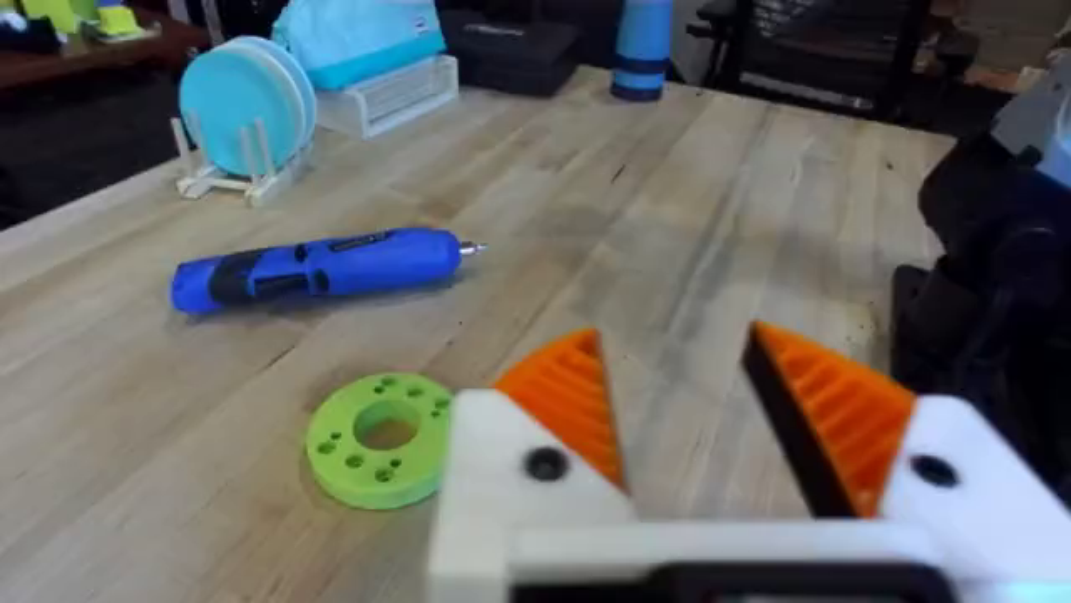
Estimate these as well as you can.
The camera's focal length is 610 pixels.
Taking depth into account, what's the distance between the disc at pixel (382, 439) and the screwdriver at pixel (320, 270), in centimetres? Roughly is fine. 15 centimetres.
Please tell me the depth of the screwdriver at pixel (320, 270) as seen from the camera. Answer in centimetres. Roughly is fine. 44 centimetres.
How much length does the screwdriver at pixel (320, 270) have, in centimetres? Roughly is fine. 23 centimetres.
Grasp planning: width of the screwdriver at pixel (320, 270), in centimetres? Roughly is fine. 4 centimetres.
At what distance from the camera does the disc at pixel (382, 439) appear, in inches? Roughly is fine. 14 inches.
